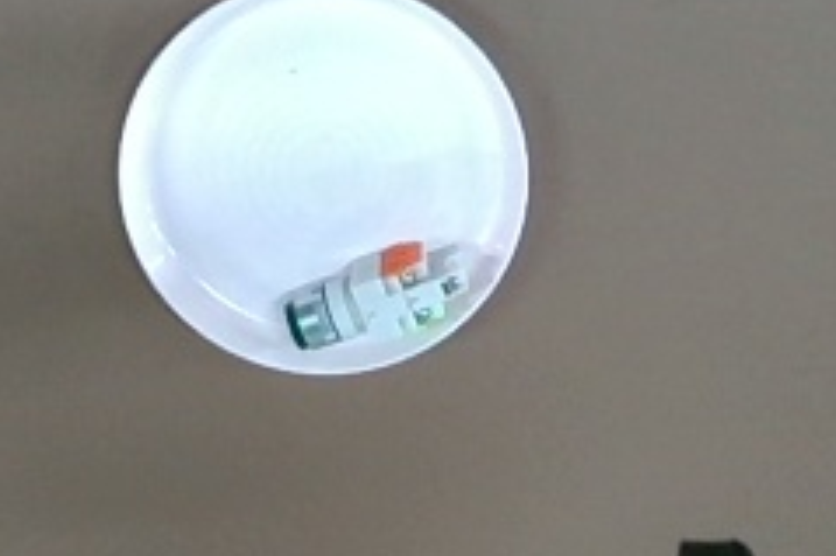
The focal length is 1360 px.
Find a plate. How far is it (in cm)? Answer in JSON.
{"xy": [316, 127], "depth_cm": 62.1}
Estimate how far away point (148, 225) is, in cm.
62.1
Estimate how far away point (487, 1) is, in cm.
61.3
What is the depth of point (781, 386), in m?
0.640
